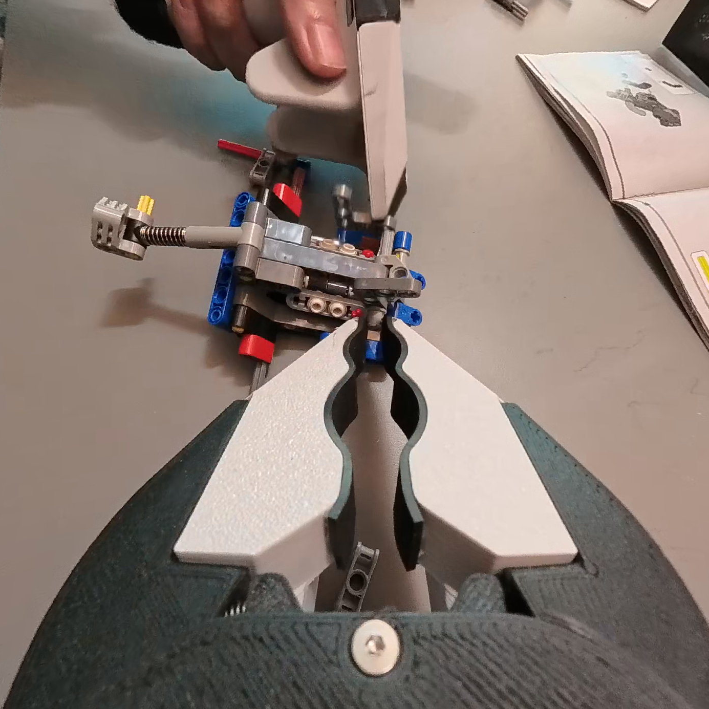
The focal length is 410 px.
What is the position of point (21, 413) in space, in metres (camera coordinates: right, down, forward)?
(-0.120, 0.022, 0.156)

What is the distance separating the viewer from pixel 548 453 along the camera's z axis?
79 millimetres

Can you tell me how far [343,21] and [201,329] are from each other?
5.16 inches

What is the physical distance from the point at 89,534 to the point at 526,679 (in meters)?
0.145

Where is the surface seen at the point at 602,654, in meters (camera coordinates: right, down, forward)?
(0.030, 0.036, 0.047)

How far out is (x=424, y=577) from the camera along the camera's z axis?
14.2 centimetres

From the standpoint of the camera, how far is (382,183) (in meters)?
0.152

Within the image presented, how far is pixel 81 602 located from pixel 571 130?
1.031ft

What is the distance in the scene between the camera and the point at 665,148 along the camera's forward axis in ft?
0.776

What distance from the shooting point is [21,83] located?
228 millimetres

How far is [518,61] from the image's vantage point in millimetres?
280

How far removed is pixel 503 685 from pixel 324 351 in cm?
8.2

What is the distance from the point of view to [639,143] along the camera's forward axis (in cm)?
23.5

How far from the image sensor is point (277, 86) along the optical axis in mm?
157

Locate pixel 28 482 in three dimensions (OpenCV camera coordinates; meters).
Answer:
(-0.110, 0.044, 0.146)

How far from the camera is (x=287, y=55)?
0.525 feet

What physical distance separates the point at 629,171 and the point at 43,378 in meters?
0.307
